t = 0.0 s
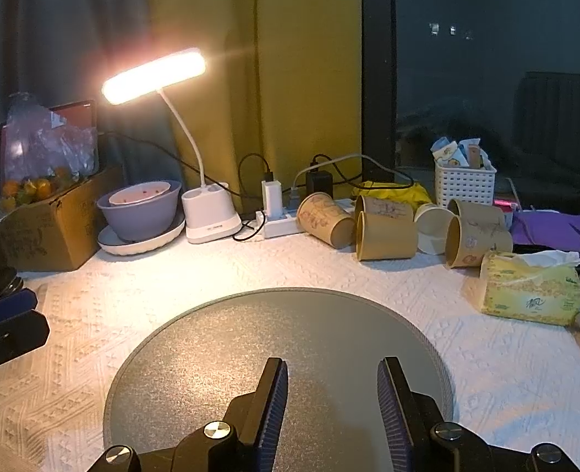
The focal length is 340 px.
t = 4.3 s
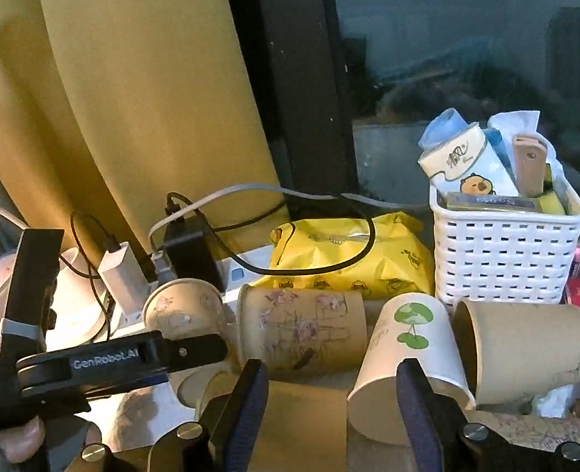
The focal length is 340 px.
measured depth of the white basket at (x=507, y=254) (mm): 174
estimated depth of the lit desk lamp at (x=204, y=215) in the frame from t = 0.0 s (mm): 611
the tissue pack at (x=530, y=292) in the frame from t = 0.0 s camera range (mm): 289
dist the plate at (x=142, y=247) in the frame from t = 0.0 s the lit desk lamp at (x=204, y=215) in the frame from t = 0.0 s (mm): 130
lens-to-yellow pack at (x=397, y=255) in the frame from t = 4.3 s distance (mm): 243
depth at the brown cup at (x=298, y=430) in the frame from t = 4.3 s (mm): 151
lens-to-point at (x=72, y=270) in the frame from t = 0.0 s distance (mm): 513
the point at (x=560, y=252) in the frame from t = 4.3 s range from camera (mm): 157
